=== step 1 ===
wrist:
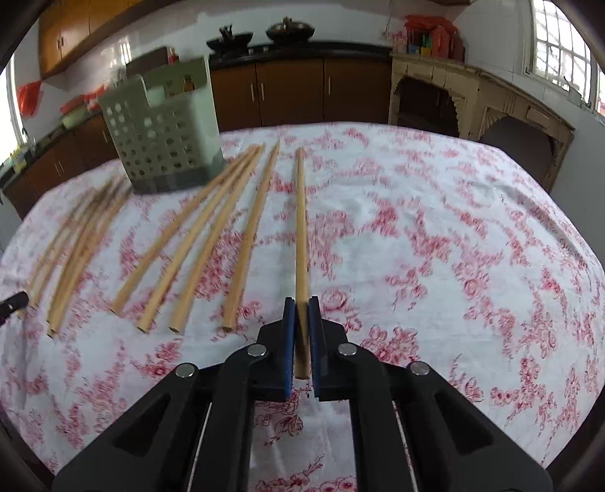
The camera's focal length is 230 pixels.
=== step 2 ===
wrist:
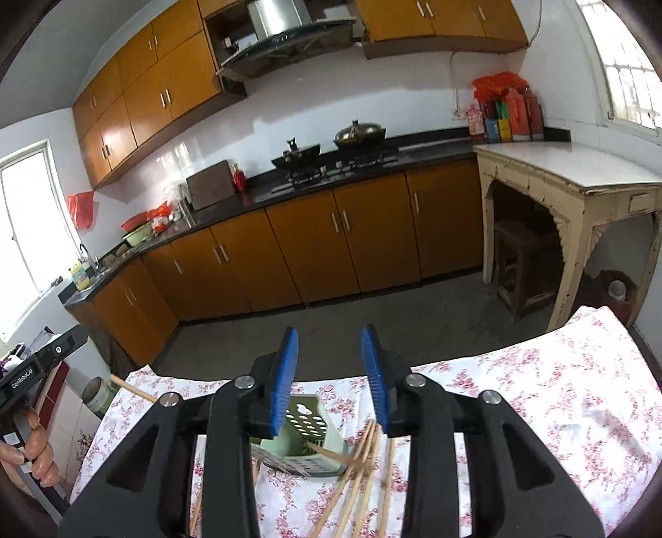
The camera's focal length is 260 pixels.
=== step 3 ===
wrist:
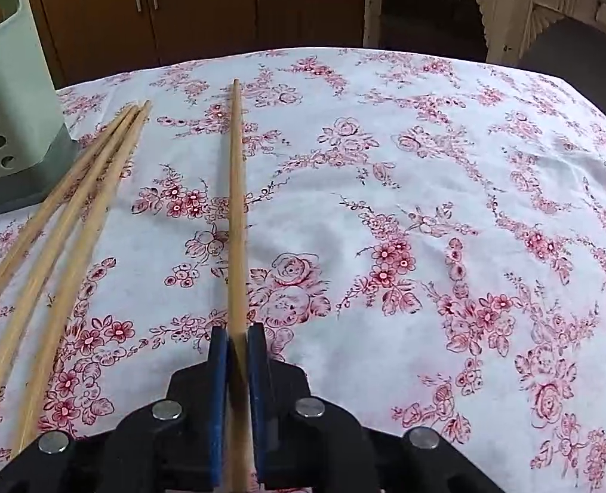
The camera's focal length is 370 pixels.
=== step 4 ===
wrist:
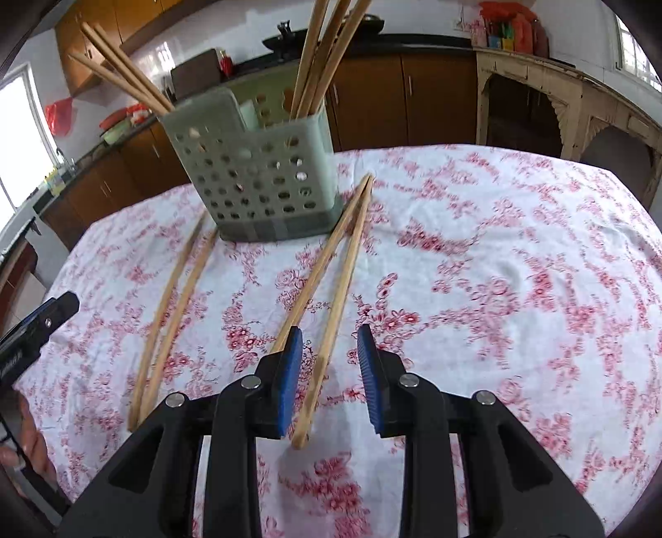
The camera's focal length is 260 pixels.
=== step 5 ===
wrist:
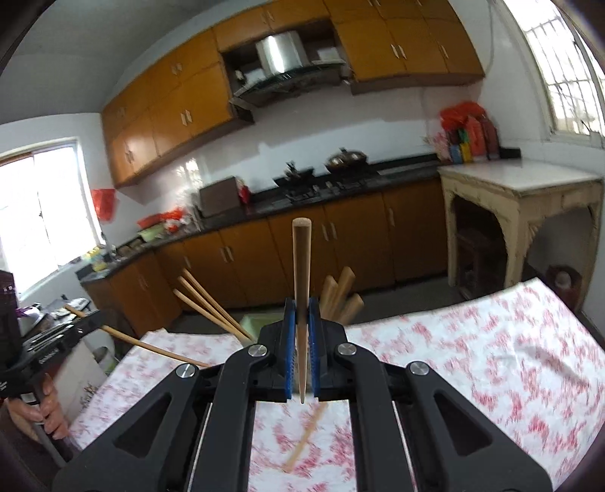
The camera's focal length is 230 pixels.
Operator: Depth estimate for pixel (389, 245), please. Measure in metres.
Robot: 1.477 meters
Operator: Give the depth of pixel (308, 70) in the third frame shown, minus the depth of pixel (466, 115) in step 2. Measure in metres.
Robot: -1.114 meters
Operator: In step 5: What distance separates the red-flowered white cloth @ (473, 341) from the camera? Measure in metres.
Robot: 0.337 meters
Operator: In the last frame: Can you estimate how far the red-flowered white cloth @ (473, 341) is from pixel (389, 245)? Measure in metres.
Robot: 1.182 meters
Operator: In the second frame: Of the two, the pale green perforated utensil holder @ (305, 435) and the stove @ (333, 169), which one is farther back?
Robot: the stove
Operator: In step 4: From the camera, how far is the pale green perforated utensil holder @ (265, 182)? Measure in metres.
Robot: 0.190 meters
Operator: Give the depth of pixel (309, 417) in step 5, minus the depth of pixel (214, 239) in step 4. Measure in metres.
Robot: 0.054 meters
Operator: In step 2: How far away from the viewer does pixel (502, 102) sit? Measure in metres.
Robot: 1.138 meters
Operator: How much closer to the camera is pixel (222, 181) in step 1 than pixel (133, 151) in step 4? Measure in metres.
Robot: 0.997 meters
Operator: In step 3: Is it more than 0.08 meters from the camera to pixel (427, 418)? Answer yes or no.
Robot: yes
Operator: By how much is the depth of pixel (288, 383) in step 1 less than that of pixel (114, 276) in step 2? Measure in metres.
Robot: 1.239 meters
